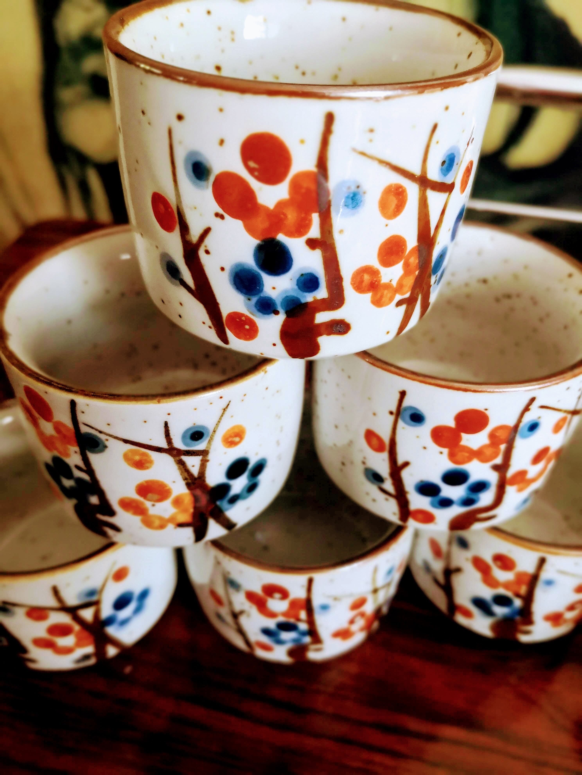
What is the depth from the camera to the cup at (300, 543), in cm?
22.0
